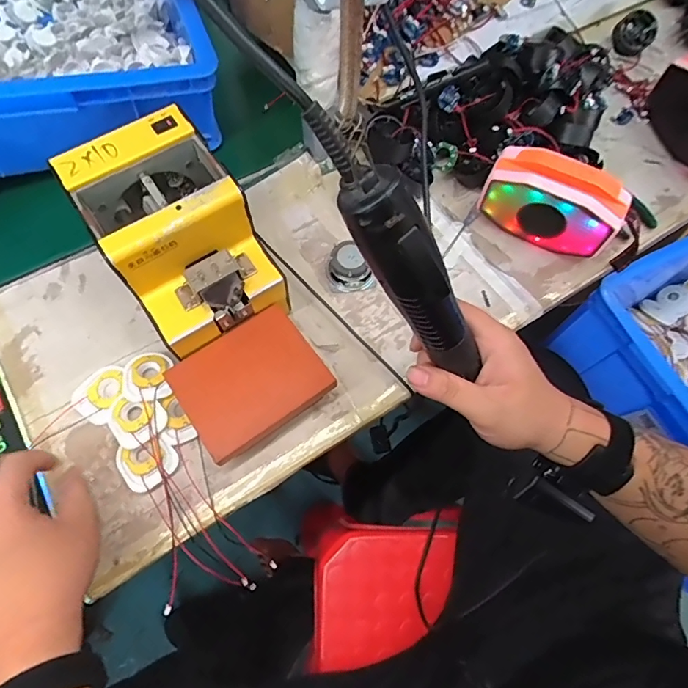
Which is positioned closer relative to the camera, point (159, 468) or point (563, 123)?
point (159, 468)

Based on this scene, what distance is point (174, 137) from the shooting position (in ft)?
1.362

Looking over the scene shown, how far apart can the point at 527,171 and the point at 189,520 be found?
0.477 m

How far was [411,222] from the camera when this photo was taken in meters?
0.245

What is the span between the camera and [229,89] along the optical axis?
871mm

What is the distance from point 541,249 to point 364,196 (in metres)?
0.372

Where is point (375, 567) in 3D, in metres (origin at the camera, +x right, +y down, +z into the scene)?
(0.041, 0.286, 0.590)

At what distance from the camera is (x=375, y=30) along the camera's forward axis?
60.3 cm

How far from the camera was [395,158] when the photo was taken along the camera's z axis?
54.6 cm

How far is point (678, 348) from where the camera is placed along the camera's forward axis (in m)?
0.705

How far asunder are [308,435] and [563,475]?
22.9 cm

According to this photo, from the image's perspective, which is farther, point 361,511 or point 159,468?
point 361,511

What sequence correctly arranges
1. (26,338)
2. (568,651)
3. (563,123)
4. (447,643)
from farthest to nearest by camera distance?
1. (563,123)
2. (26,338)
3. (447,643)
4. (568,651)

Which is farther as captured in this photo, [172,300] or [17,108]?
[17,108]

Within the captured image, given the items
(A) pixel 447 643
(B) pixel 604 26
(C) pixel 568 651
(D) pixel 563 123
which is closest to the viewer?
(C) pixel 568 651

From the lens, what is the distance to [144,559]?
0.410 meters

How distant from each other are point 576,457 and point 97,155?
0.466 metres

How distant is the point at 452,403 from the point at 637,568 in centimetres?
32.7

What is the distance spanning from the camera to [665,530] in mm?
352

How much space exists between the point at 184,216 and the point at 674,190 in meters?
0.565

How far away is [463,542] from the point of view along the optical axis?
1.818 ft

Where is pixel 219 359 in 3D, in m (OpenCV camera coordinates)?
(-0.118, 0.015, 0.439)

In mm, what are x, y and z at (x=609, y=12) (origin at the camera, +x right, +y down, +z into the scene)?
(389, -484, 674)
